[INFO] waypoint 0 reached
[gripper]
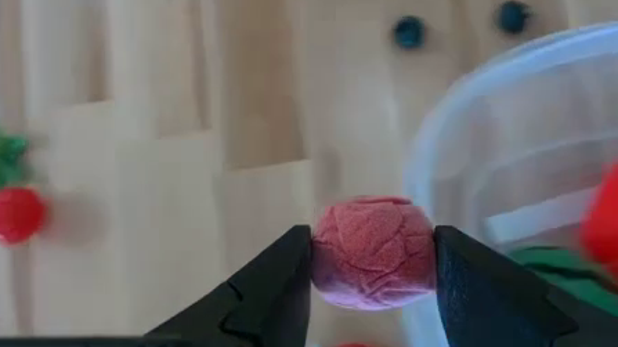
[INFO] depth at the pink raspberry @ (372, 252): 10.1 centimetres.
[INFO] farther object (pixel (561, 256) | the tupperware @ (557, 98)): The tupperware @ (557, 98).
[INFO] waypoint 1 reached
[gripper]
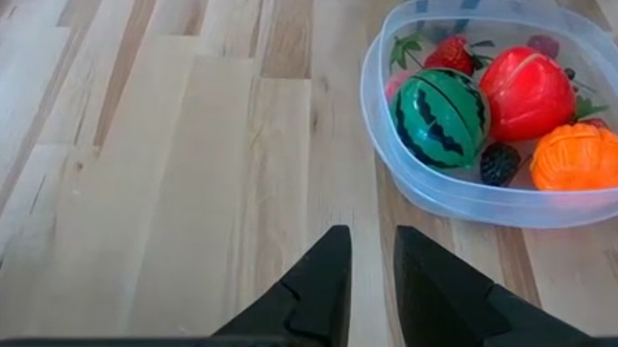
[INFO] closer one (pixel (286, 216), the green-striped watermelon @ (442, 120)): The green-striped watermelon @ (442, 120).
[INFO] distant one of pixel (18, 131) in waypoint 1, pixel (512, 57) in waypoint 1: Pixel (18, 131) in waypoint 1.
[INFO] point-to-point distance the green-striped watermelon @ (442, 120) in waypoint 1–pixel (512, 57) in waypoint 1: 6.8 centimetres.
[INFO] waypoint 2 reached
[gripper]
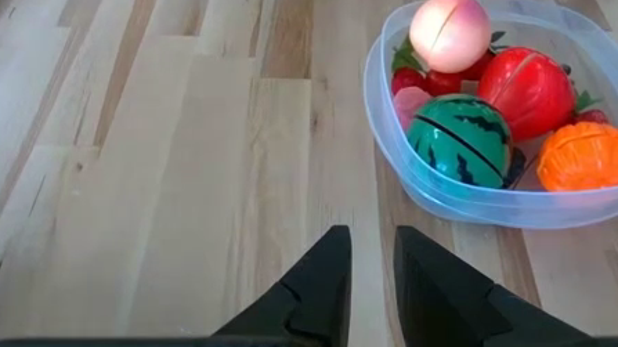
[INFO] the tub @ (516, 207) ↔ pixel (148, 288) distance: 20.5 centimetres.
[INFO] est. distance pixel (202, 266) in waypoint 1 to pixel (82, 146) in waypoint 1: 12.1 centimetres.
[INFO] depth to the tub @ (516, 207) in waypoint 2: 24.0 centimetres.
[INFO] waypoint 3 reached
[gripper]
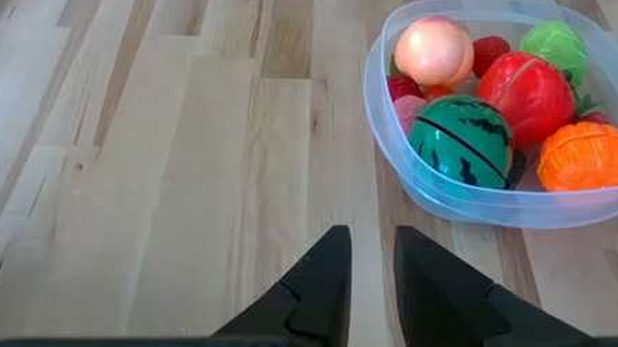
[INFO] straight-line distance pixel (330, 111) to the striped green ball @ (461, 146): 11.0 centimetres.
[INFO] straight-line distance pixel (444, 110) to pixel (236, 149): 13.5 centimetres.
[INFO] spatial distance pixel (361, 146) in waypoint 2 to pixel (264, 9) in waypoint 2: 16.3 centimetres.
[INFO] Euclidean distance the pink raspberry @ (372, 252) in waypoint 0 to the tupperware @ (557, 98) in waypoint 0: 14.3 centimetres.
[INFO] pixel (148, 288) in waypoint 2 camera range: 24.7 centimetres.
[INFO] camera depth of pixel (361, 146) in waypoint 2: 30.0 centimetres.
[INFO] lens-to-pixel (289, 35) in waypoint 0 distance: 21.5 centimetres.
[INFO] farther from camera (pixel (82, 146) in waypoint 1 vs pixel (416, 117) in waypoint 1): Pixel (82, 146) in waypoint 1.
